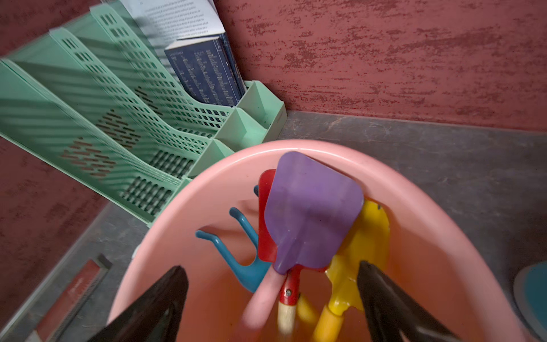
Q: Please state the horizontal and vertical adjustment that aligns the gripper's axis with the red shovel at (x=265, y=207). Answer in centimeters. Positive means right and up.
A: [-0.6, -2.6]
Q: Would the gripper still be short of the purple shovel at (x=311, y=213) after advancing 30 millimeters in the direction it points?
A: yes
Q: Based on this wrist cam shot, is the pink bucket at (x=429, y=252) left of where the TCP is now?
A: no
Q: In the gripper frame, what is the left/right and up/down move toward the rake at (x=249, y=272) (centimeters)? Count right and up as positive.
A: [-2.2, -8.9]
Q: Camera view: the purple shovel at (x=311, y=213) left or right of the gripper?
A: right
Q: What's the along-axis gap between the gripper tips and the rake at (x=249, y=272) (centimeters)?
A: 6.8
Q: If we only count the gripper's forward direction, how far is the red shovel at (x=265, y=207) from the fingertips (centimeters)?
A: 8.5
